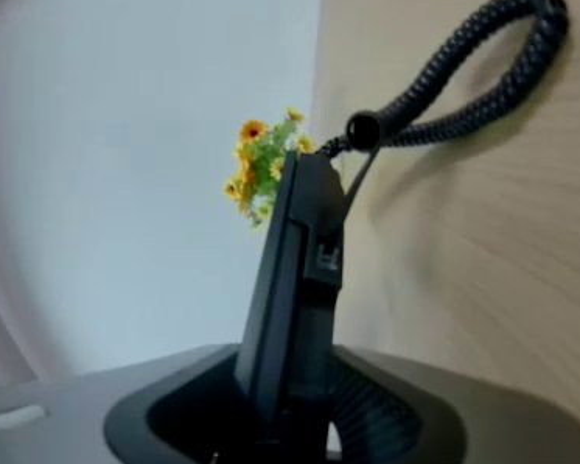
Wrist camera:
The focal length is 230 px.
Input: How far away from the viewer does the spot at (165, 159) sit in millimeters?
Output: 736
Input: Next, the distance between the spot at (165, 159) and the spot at (412, 344). [millimeters]
Output: 853
Input: Tell me how far into the scene the spot at (136, 108) sits, measured from the camera. [millimeters]
Output: 667
Input: Is the camera more than 900 millimetres away from the spot at (266, 100)?
Output: No
Input: Estimate depth: the spot at (106, 298). [millimeters]
Output: 912
Input: how about the spot at (157, 340), is it farther than 2500 millimetres from the camera
Output: No
Input: The spot at (311, 111) vs the spot at (412, 344): is the first one nearer the camera?
Output: No
